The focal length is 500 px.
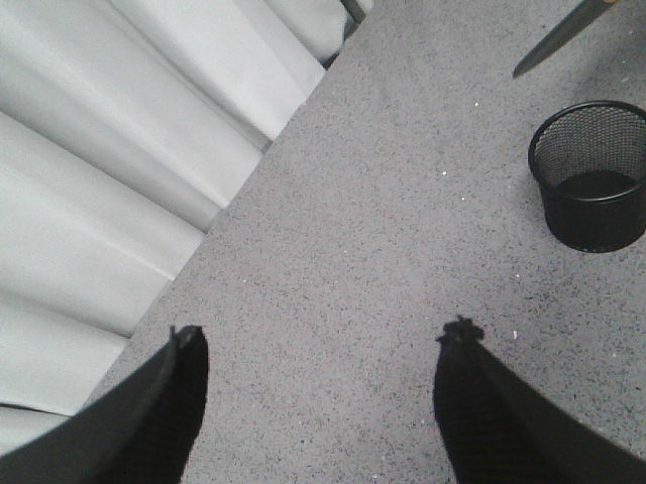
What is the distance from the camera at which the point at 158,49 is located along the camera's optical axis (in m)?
0.553

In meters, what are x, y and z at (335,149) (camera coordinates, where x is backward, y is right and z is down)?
(-0.620, 0.015, -0.090)

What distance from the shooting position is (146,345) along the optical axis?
1.969 feet

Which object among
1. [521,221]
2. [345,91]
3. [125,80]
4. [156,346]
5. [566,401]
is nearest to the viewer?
[566,401]

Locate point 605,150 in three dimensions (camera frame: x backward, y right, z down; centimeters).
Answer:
(-42.2, 23.7, -6.0)

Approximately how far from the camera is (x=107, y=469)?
0.063 metres

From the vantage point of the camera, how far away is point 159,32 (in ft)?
1.766

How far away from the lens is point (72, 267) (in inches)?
21.86

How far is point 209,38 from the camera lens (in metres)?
0.558

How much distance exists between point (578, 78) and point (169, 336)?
0.533 meters

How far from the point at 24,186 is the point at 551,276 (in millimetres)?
478

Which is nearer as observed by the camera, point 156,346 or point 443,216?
point 443,216

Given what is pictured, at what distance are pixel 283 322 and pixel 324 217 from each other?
12.9 cm

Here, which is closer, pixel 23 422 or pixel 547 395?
pixel 547 395

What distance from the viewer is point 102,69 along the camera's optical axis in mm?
481

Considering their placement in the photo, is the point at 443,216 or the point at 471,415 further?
the point at 443,216

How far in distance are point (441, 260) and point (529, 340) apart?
0.107 metres

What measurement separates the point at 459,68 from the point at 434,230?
218 millimetres

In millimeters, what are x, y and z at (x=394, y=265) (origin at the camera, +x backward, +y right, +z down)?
(-506, 72, 45)

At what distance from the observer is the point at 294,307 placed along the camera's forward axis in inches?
21.07

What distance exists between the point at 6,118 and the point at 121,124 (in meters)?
0.103

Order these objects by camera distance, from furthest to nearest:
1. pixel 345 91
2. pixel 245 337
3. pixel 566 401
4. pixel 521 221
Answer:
pixel 345 91 > pixel 245 337 > pixel 521 221 > pixel 566 401

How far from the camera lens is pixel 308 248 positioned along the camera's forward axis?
565mm
